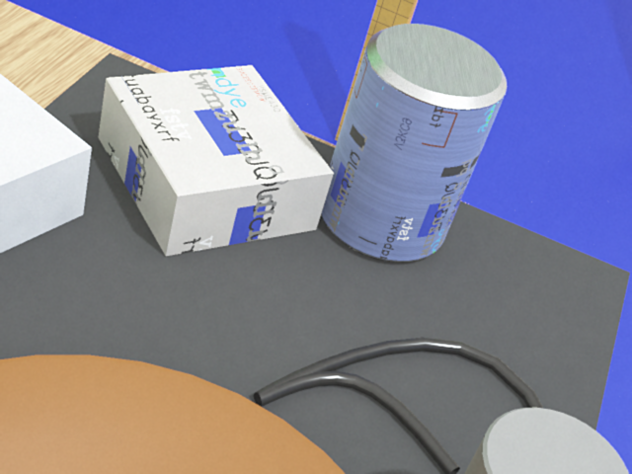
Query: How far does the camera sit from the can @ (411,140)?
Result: about 21.1 inches
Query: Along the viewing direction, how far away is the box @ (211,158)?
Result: about 21.8 inches
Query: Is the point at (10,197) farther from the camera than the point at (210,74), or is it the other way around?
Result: the point at (210,74)
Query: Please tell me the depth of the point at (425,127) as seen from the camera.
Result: about 20.8 inches
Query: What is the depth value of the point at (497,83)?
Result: about 21.3 inches
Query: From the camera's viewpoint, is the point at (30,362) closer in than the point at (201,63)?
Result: yep
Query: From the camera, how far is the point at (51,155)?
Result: about 20.5 inches
